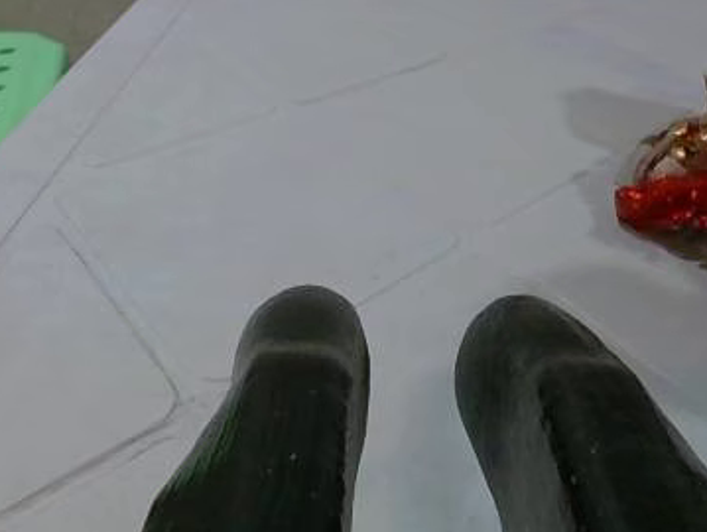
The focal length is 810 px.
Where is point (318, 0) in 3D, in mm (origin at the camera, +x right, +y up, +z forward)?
(-20, 155, 466)

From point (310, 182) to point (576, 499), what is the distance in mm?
233

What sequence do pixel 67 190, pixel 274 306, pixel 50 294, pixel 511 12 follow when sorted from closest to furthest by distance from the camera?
1. pixel 274 306
2. pixel 50 294
3. pixel 67 190
4. pixel 511 12

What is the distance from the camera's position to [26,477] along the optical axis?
0.173 m

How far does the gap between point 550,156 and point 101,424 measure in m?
0.211

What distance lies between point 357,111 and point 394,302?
13.2cm

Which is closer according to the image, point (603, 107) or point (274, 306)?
point (274, 306)

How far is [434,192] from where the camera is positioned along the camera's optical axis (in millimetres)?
292

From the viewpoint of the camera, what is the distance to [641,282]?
0.257 m

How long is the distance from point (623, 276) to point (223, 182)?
0.459ft

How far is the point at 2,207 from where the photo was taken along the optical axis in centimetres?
25.6

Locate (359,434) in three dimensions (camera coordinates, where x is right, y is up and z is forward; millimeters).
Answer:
(1, -18, 85)

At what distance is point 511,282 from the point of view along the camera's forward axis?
0.250 m

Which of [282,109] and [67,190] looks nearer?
[67,190]

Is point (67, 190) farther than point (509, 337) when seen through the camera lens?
Yes

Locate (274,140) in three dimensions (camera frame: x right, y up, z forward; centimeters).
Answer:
(-3.1, 4.9, 31.3)

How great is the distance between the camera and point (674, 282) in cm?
25.9

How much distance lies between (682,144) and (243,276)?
0.513 feet

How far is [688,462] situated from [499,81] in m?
0.338

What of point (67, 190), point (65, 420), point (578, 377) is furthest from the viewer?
point (67, 190)

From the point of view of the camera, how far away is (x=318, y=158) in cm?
30.6

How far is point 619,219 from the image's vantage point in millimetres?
280

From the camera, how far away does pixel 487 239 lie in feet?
0.883
